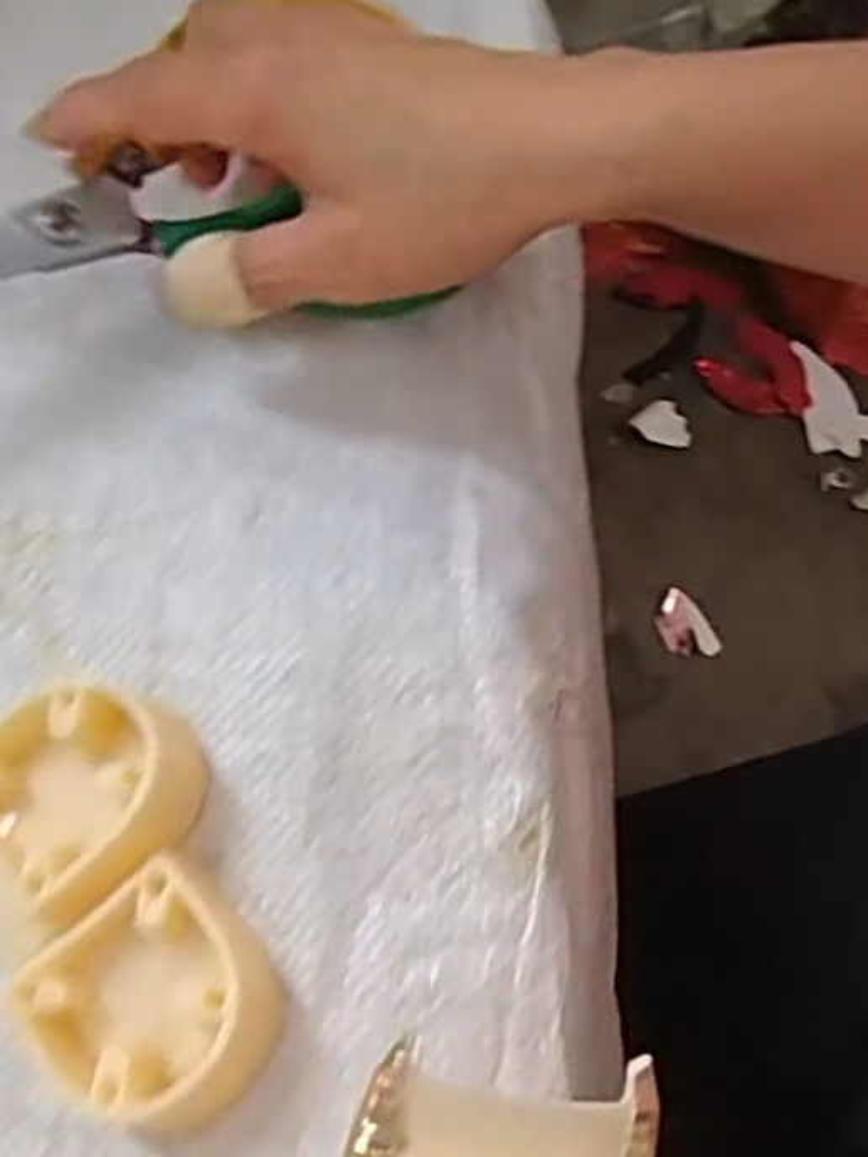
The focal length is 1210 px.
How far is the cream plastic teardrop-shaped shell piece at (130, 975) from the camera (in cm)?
26.8
